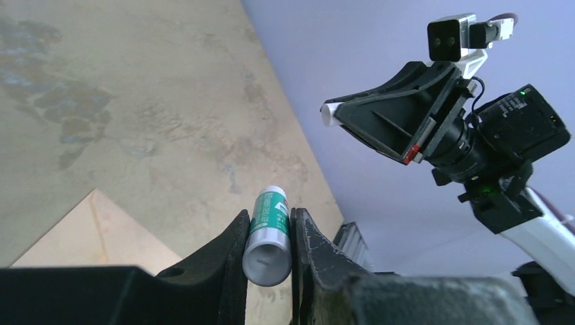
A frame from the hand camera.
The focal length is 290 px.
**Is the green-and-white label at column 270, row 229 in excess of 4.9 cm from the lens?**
yep

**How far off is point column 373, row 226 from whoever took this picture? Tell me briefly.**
It's 84.3 cm away.

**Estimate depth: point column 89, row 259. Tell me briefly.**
Its depth is about 28.6 cm.

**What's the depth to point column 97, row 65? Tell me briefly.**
The depth is 36.5 cm.

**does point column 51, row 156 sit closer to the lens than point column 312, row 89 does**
yep

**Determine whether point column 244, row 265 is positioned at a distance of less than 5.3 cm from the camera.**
nope

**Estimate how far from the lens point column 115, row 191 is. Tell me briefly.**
Roughly 33.2 cm from the viewpoint.

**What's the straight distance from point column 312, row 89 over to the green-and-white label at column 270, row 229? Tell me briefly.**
Looks like 73.1 cm.

